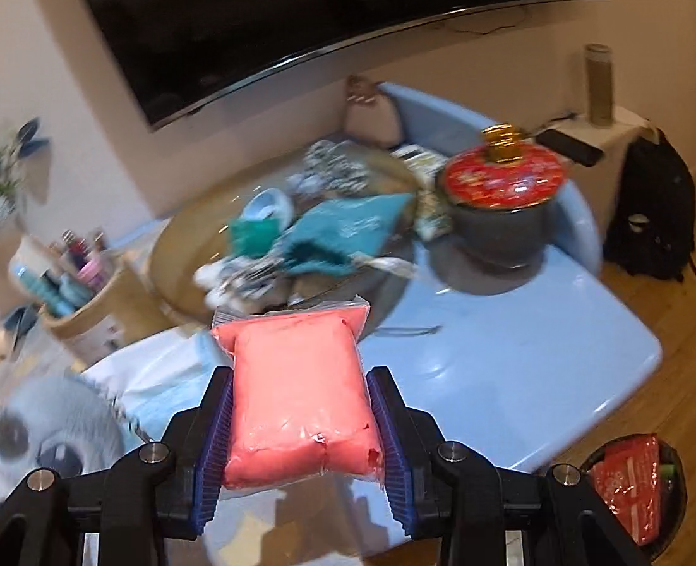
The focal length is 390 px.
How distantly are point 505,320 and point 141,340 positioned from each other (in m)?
0.29

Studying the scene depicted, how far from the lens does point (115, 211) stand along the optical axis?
22.64 inches

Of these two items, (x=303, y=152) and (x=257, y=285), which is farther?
(x=303, y=152)

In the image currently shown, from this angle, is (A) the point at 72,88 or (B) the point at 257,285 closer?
(B) the point at 257,285

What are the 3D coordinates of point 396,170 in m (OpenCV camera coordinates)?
(0.052, -0.115, 0.390)

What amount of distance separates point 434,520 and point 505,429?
199mm

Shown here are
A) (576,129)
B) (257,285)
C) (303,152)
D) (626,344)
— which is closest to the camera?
(626,344)

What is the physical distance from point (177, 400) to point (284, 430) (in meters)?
0.18

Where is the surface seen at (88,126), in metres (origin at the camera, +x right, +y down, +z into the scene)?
(-0.400, -0.248, 0.475)

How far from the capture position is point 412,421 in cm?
9.3

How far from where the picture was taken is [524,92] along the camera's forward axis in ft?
2.42

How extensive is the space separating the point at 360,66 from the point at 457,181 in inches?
16.65

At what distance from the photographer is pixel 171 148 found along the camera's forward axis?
55.6cm

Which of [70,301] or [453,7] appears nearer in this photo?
[70,301]

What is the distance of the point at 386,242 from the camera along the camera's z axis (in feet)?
1.02

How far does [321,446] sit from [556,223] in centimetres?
31.5

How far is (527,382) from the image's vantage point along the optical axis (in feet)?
0.83

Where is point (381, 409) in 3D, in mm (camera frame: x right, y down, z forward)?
(9, 33, 97)

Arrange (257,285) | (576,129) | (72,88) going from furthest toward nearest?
(576,129)
(72,88)
(257,285)

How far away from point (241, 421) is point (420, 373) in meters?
0.21

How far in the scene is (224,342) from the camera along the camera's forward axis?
0.12m

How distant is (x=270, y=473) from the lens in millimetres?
87

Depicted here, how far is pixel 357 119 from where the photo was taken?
21.66 inches
